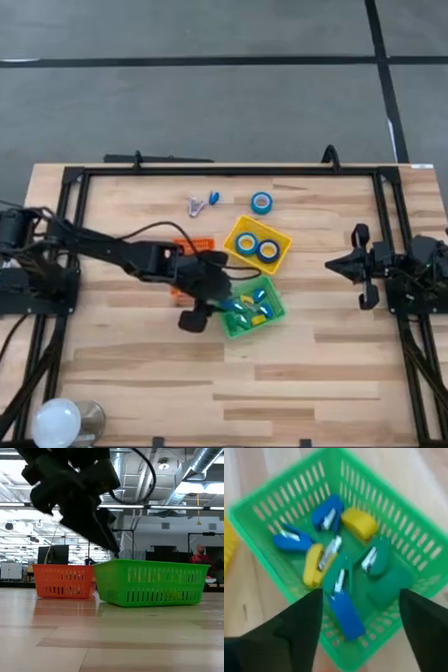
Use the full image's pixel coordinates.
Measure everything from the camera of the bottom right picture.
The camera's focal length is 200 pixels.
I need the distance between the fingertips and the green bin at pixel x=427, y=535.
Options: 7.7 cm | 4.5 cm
7.7 cm
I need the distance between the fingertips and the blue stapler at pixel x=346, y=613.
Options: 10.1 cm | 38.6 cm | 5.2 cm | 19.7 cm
5.2 cm
